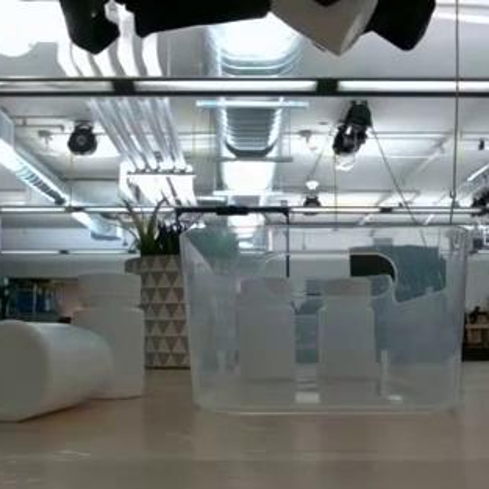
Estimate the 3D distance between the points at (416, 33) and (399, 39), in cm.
2.5
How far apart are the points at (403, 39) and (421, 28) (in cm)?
2.5
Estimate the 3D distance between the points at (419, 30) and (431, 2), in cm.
1.8
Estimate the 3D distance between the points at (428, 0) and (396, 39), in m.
0.037
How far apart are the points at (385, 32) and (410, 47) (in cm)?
2.3
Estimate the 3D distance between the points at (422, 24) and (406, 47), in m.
0.026
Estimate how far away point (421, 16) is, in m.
0.348
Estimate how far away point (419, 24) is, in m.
0.350
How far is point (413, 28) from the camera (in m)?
0.354
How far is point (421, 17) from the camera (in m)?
0.348
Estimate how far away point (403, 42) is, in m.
0.379
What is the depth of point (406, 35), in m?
0.379
